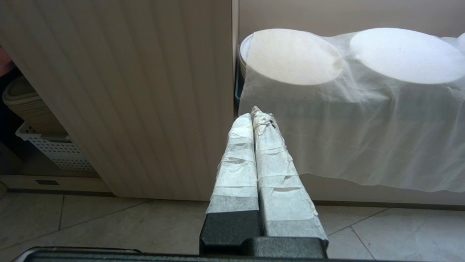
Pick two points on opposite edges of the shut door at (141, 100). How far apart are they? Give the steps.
Physical span ≈ 39.5 cm
Endpoints: (43, 100), (232, 100)
Span in pixels = 232 − 43 = 189 px
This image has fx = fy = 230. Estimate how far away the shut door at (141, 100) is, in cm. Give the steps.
Distance = focal length × physical span ÷ span in pixels = 230 × 39.5 ÷ 189 = 48.1 cm
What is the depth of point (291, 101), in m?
0.462
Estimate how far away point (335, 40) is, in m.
0.593
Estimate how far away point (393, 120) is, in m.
0.477
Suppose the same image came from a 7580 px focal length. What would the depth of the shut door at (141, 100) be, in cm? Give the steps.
Distance = focal length × physical span ÷ span in pixels = 7580 × 39.5 ÷ 189 = 1584.2 cm
